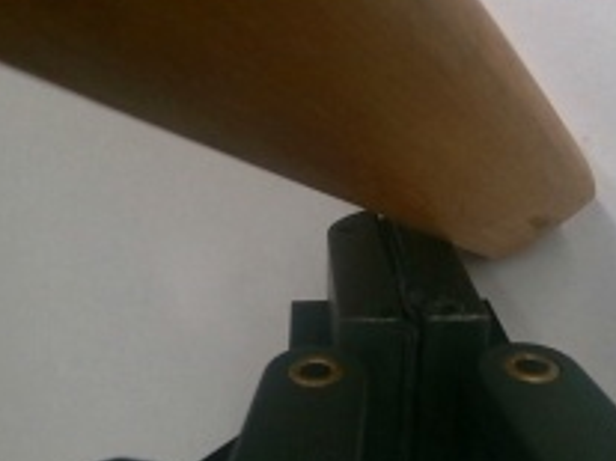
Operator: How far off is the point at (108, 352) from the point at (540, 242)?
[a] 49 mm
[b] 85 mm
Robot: b
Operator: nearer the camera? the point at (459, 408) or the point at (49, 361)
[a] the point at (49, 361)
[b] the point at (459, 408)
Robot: b
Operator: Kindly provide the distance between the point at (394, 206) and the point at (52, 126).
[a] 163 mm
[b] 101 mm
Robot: b
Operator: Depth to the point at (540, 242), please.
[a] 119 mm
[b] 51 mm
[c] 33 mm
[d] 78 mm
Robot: a
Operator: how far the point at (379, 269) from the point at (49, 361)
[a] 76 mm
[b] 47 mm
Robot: a
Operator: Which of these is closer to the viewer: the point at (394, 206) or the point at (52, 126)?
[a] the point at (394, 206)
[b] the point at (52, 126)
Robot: a
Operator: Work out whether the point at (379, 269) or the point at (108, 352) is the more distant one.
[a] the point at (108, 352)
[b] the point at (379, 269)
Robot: a
